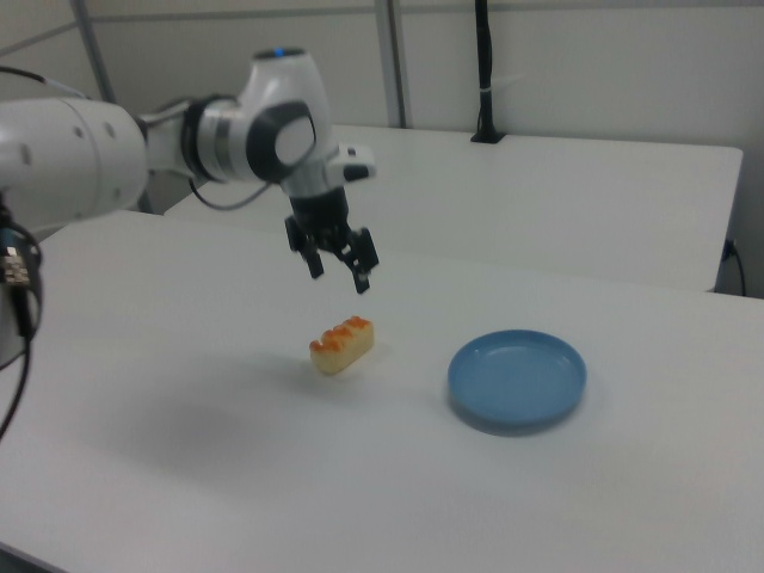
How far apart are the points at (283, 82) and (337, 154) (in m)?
0.125
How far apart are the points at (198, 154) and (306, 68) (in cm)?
16.2
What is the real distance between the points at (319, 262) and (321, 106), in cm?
26.7
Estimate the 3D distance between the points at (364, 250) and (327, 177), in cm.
11.3
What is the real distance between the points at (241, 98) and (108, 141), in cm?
23.8
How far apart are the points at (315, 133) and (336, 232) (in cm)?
14.6
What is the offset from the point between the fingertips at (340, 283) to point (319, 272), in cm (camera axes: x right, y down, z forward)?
-3.4, -1.6, 2.4
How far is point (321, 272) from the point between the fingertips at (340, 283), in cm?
4.4
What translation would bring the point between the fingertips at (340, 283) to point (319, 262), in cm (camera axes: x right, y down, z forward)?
-3.3, -3.2, 1.8
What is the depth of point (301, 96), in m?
0.856
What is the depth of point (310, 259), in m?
1.064
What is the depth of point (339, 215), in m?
0.968
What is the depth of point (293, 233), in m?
1.046
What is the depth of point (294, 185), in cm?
92.6
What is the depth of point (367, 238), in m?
0.974
